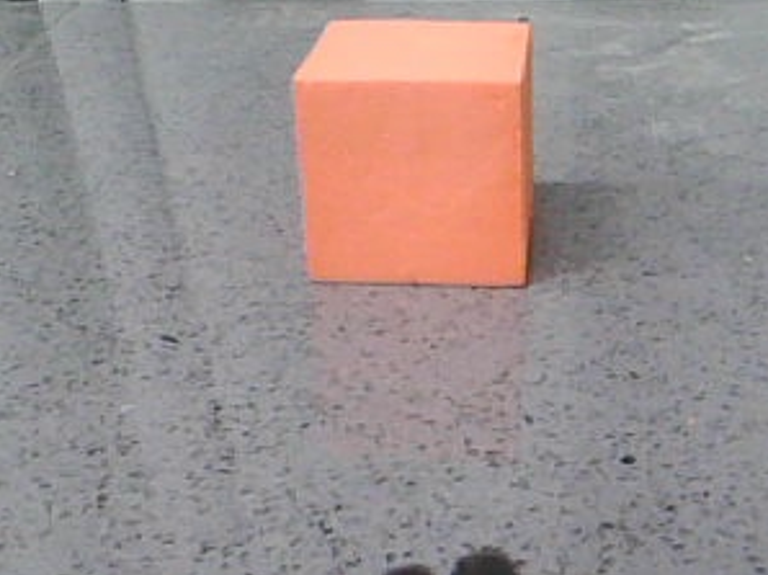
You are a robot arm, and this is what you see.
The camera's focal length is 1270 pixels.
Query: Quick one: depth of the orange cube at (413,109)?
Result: 33.3 centimetres
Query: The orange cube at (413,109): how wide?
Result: 6.2 centimetres
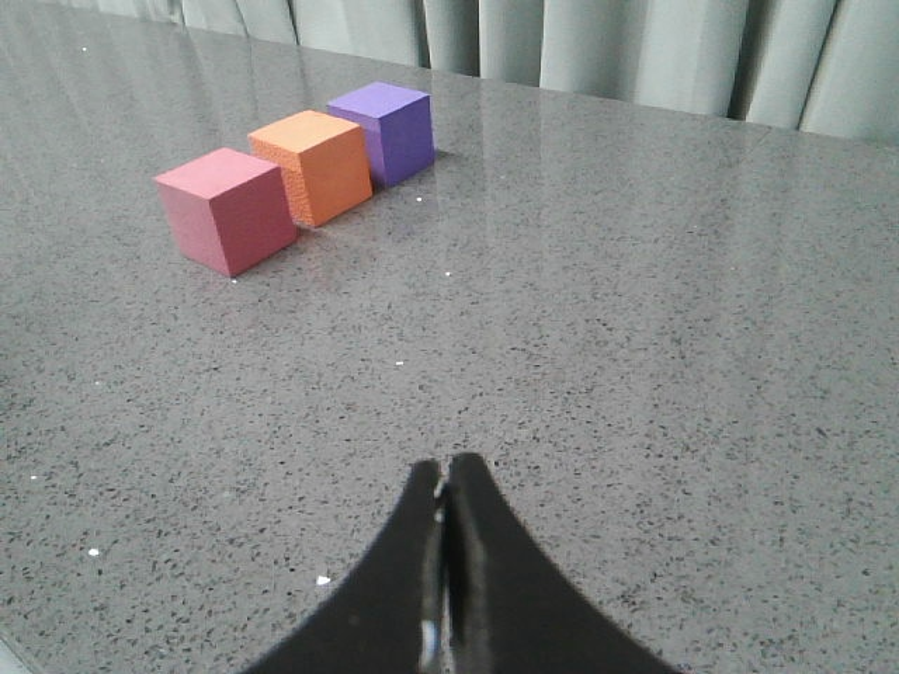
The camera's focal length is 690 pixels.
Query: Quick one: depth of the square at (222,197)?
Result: 44.0 centimetres
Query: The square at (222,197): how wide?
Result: 8.3 centimetres
